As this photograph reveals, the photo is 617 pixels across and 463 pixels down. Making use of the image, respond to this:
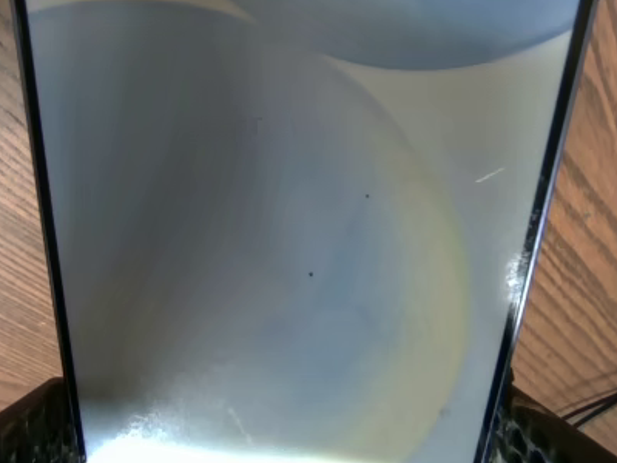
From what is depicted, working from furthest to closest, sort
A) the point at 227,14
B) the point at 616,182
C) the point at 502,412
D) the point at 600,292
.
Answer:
the point at 600,292 > the point at 616,182 > the point at 502,412 > the point at 227,14

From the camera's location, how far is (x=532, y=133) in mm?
67

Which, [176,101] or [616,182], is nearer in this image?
[176,101]

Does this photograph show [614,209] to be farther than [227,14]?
Yes

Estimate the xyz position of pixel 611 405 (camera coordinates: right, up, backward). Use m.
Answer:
(0.204, -0.117, -0.343)

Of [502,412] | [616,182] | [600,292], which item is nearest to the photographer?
[502,412]

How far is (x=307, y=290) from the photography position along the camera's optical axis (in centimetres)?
7.6

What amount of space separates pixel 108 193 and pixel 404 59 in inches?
1.74

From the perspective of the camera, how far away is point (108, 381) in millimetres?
82

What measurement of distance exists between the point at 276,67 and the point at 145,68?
0.017 metres

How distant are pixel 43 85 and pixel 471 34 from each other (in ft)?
0.183

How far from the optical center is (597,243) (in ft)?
0.768

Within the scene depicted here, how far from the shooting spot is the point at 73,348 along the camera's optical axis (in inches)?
3.15

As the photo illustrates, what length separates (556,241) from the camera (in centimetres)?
22.9

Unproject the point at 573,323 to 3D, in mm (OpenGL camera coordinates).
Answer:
(144, -50, -277)

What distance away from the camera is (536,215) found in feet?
0.233

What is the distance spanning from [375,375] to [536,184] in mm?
38

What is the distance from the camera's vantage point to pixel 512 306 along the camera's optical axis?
0.077 metres

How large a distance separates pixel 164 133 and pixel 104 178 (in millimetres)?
11

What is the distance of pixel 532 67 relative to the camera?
0.064 meters

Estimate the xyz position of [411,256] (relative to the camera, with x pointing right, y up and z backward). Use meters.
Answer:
(0.015, -0.004, -0.074)

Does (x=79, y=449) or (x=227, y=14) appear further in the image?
(x=79, y=449)
